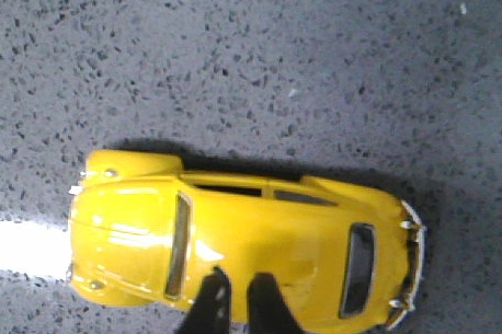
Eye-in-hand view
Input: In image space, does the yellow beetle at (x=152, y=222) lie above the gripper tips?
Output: yes
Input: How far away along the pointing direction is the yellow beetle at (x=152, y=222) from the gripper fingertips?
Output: 1.4 inches
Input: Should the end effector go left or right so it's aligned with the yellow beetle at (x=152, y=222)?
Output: left
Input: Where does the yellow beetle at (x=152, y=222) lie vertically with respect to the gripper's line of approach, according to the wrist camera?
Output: up by 0.2 inches
